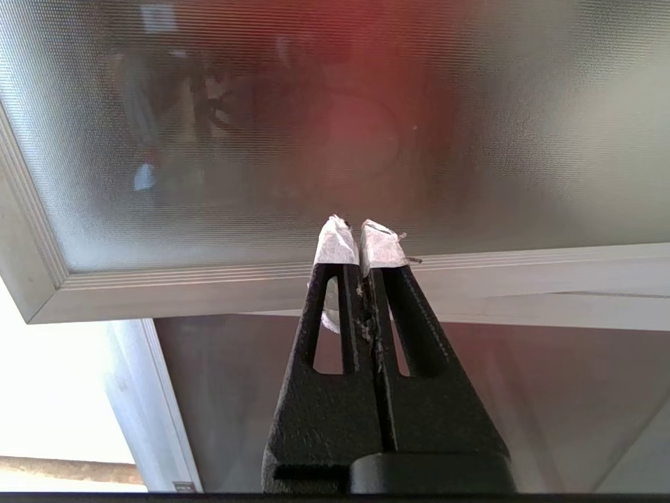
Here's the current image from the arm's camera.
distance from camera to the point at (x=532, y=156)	29.3 cm.
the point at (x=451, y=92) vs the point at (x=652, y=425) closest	The point at (x=451, y=92).
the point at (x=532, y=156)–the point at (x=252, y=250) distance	19.8 cm.
